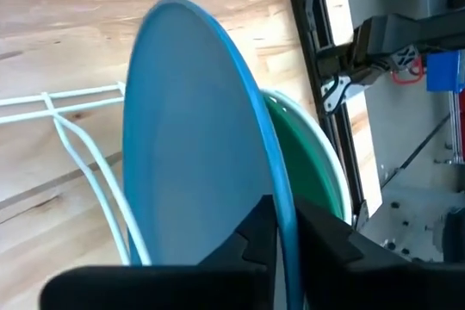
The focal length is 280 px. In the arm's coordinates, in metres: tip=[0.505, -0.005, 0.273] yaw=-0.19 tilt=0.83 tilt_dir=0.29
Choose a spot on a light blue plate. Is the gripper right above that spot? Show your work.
Light blue plate: at (197, 146)
Spot straight below the gripper: (91, 170)
Gap right in the image ≈ 0.008 m
Gap up in the image ≈ 0.023 m
Image right, in the arm's axes = (cos(yaw), sin(yaw)) = (cos(-0.19), sin(-0.19)) = (0.982, -0.189)
Image up, in the arm's axes = (-sin(yaw), cos(yaw)) = (0.189, 0.982)
Move = gap right · image right + gap up · image up = 0.008 · (0.982, -0.189) + 0.023 · (0.189, 0.982) = (0.012, 0.021) m
Goal = tip + move = (0.505, -0.005) + (0.012, 0.021) = (0.517, 0.016) m
Distance to move = √(0.012² + 0.021²) = 0.024 m
Lined up (within 0.02 m)? 0.024 ≥ 0.02, so no
